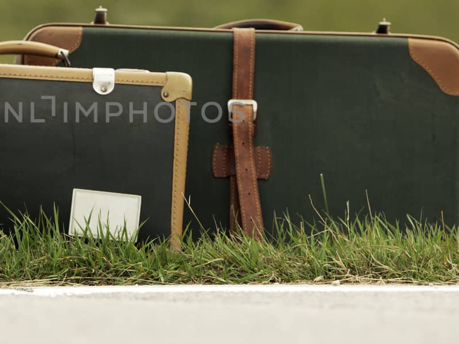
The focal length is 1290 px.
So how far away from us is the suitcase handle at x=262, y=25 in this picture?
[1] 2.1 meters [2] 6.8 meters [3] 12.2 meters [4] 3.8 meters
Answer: 1
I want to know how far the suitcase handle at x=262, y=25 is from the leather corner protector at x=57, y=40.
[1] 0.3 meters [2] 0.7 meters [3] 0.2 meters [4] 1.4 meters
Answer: 1
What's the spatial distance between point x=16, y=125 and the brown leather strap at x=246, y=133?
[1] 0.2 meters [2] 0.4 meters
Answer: 2
